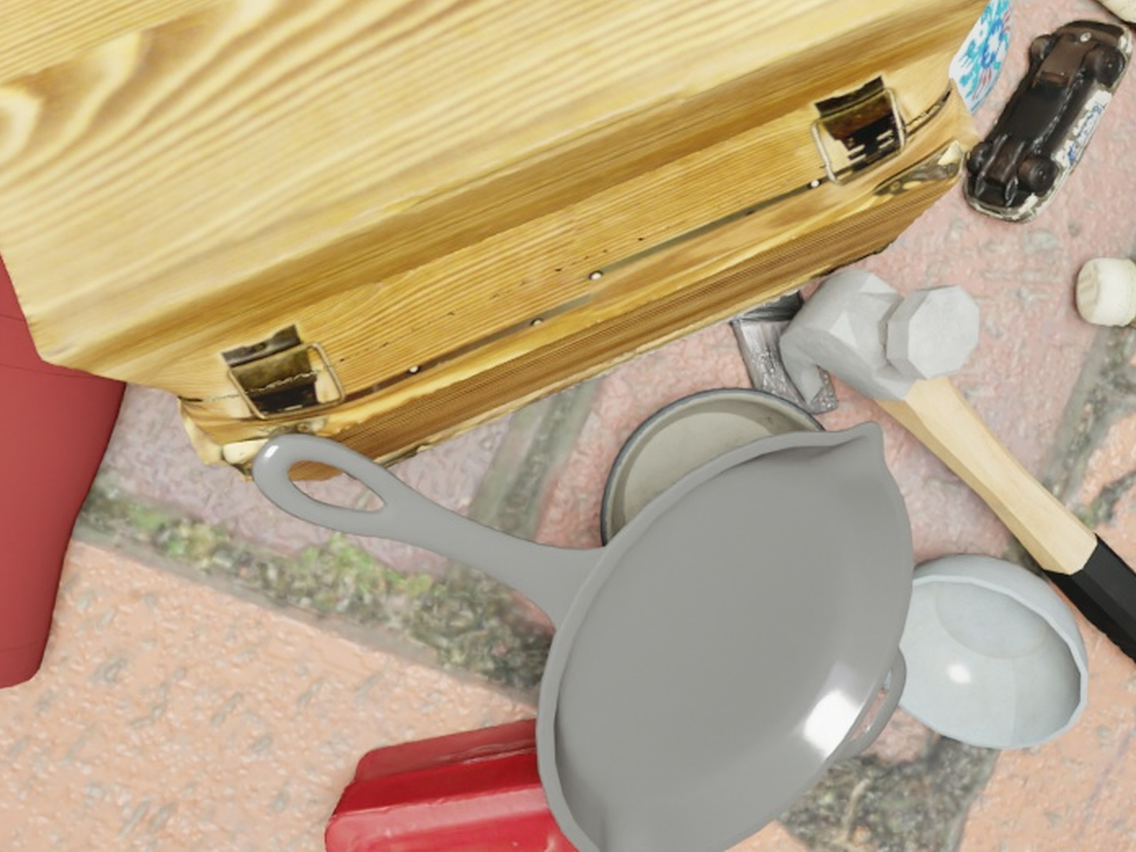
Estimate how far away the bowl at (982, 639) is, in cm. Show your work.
Opposite edges: (992, 556), (992, 749)
Physical size ≈ 9.1 cm
Apparent size = 749 − 556 = 193 px
Focal length ≈ 1500 px
Depth = focal length × physical size ÷ apparent size = 1500 × 9.1 ÷ 193 = 70.7 cm
